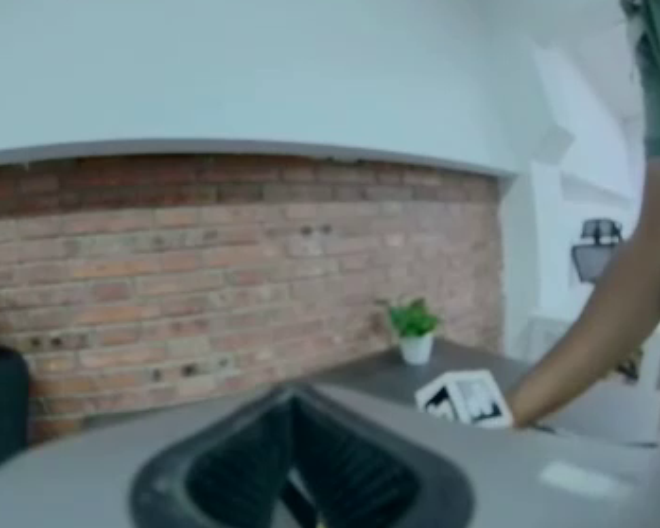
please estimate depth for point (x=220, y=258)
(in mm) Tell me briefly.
Roughly 711 millimetres.
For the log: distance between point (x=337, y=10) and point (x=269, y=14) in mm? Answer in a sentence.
I'd say 249 millimetres.
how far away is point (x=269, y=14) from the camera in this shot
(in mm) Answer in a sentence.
Point (x=269, y=14) sits about 608 millimetres away.
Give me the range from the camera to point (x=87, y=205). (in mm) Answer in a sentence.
I'd estimate 536 millimetres.
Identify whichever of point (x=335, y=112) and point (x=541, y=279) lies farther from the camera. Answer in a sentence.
Point (x=541, y=279) is deeper.
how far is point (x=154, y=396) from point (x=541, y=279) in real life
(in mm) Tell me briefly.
Straight line: 1607 millimetres.
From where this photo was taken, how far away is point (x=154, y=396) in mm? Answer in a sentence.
The depth is 627 millimetres.
